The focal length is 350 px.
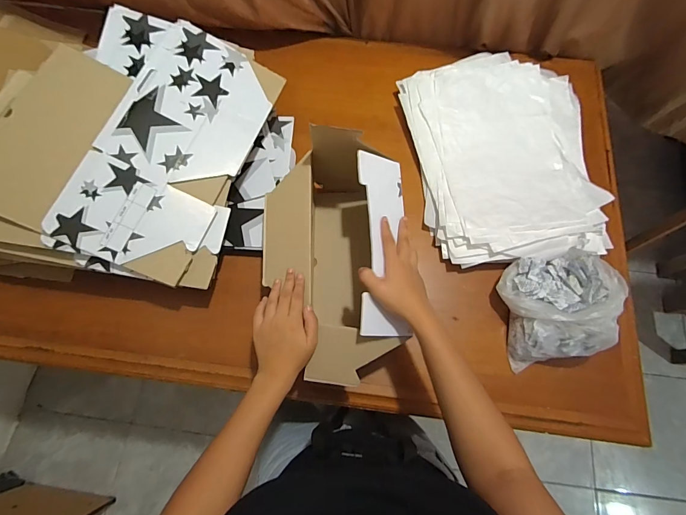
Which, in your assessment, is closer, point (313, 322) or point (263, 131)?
point (313, 322)

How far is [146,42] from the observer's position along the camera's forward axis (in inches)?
23.03

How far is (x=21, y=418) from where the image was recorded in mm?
1178

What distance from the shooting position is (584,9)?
679 mm

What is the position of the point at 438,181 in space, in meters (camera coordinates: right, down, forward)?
(0.181, -0.144, 0.663)

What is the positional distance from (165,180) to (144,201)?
0.150 ft

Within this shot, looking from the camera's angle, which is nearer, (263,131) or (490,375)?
(490,375)

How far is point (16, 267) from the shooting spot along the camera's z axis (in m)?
0.590

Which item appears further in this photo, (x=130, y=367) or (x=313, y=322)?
(x=130, y=367)

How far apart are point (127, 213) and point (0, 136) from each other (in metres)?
0.208

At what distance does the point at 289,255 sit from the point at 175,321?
241 millimetres

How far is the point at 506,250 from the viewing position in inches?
23.22

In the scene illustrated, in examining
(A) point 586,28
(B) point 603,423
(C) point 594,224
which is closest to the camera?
(B) point 603,423

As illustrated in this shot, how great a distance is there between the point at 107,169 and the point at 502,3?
2.470 feet

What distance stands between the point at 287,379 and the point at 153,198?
344mm

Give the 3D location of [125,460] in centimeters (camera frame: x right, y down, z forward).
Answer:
(-70.8, 66.0, 114.7)

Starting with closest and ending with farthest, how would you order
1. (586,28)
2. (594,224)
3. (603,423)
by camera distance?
(603,423), (594,224), (586,28)

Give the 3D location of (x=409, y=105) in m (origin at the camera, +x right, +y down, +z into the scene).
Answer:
(0.134, -0.304, 0.704)

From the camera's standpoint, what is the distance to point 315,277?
0.624 metres

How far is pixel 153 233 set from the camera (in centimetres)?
53.8

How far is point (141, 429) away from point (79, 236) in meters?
0.956

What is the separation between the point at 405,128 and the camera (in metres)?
0.711

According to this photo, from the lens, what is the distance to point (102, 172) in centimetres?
52.4
